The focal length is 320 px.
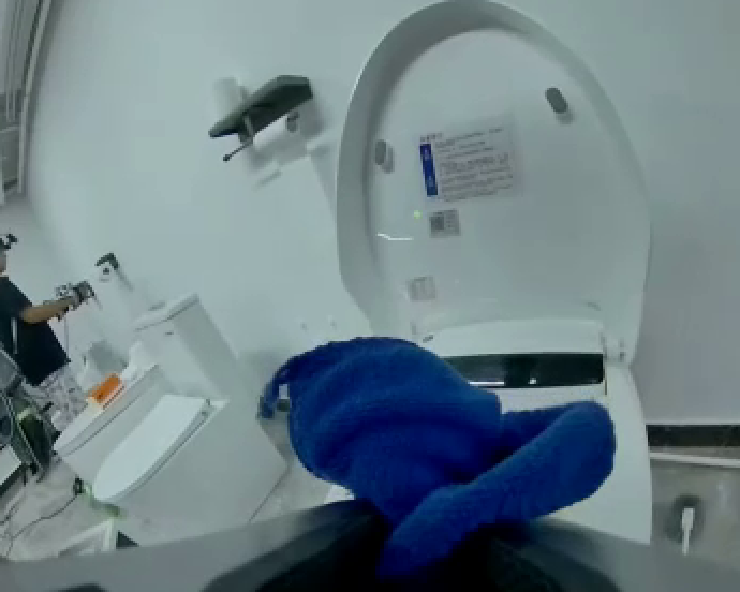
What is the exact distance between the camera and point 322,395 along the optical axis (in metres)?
0.101

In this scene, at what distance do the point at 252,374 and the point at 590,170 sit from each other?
1513mm

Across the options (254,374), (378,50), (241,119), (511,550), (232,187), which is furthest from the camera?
(254,374)

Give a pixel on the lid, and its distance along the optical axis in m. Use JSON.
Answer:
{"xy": [494, 157], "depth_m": 0.422}

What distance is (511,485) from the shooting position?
0.070m

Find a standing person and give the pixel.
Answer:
(5,309)

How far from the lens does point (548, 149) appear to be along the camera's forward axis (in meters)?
0.377

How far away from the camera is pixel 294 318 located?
111.4cm

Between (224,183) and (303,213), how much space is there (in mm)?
377

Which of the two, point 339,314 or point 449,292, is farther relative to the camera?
point 339,314

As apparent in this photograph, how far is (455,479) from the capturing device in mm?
85

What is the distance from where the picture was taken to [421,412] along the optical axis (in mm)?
93

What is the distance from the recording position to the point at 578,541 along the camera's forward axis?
0.182ft

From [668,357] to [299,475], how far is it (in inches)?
47.55

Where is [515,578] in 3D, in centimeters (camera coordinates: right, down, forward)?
(3.3, 6.6, 5.4)

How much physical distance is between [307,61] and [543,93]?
0.546 m

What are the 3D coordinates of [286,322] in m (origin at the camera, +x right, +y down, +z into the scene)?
(-0.299, 0.092, 1.151)

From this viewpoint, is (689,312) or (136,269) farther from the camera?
(136,269)

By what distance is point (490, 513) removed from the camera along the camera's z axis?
0.069 m
